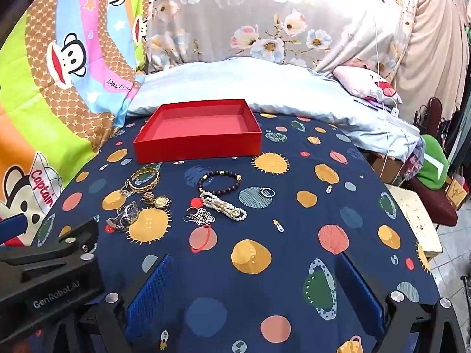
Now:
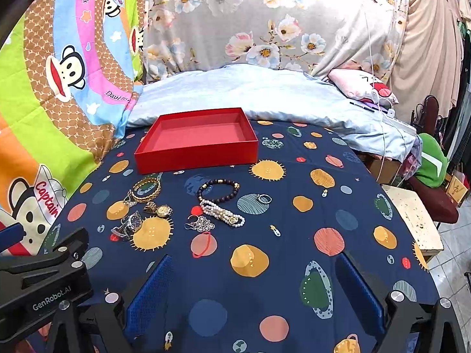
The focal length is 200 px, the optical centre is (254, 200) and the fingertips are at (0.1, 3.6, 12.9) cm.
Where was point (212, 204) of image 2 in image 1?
[213, 196]
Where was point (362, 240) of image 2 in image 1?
[367, 239]
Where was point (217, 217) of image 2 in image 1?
[217, 210]
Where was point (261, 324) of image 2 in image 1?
[262, 324]
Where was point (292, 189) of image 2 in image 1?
[296, 184]
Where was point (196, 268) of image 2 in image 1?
[195, 263]
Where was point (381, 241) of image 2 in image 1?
[385, 240]
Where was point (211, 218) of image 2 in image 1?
[212, 210]
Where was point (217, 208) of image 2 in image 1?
[218, 200]
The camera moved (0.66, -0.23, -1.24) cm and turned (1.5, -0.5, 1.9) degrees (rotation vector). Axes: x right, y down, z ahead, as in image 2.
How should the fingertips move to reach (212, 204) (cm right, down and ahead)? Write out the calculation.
Match in image 1: (213, 196)
Lens distortion: small
With the camera's turn undone = (213, 196) rotated by (-1.5, 0.5, -1.9) degrees = (215, 203)
Parallax in x = 215 - 212 = 3 px, too small to triangulate
Estimated depth ≈ 28.4 cm
Right of the camera = (x - centre x) * depth / focal length = (212 - 254) * 28.4 / 200 = -6.0 cm
Down from the camera = (y - centre y) * depth / focal length = (204 - 200) * 28.4 / 200 = 0.6 cm
From the fingertips = (right, down, depth) - fingertips = (-6.0, 0.6, 28.4) - (0.1, 3.6, 12.9) = (-6.1, -3.0, 15.5) cm
Between the fingers? no
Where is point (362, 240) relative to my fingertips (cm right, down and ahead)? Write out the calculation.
Match in image 1: (367, 239)
Lens distortion: too large to triangulate
Estimated depth ≈ 26.3 cm
Right of the camera ≈ 16.2 cm
Down from the camera ≈ 6.1 cm
From the fingertips = (right, down, depth) - fingertips = (16.2, 6.1, 26.3) - (0.1, 3.6, 12.9) = (16.1, 2.5, 13.4) cm
Between the fingers? no
